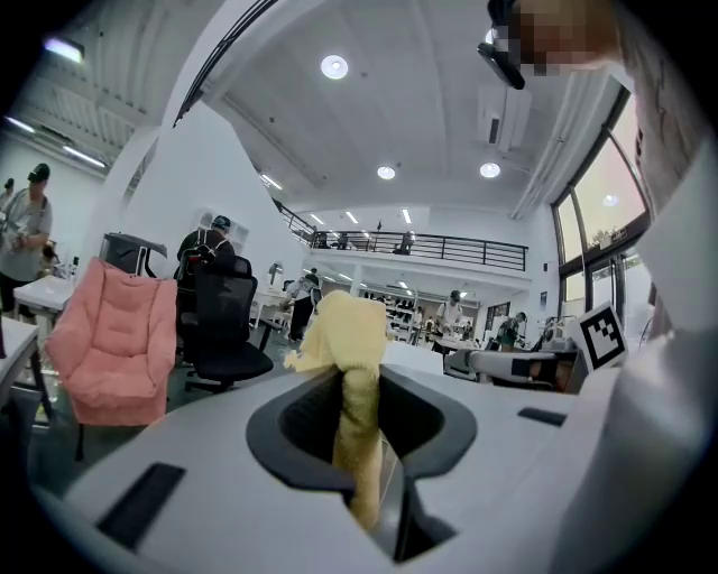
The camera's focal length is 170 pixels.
Q1. From where this photo was taken, how far away is point <448, 145>?
A1. The depth is 3.78 m.

Q2. checking depth order, point <223, 188> or point <469, 176> nearer the camera?
A2. That would be point <223, 188>.

Q3. Point <424, 212> closer than 10 m to the lens?
A3. yes

Q4. Which object has the greater depth, point <217, 222> or point <502, 278>?
A4. Point <502, 278> is the farther one.

Q5. What is the Euclidean distance between point <448, 145> and point <223, 188>?
A5. Somewhere around 5.76 m.

Q6. Tell me how far into the scene point <208, 286> sits, measured from the camera.
A6. Roughly 1.00 m.

Q7. How far is point <217, 222> to point <502, 278>?
A7. Just about 6.22 m.

Q8. How far is point <208, 286> located from point <424, 212>?
A8. Close to 6.96 m.

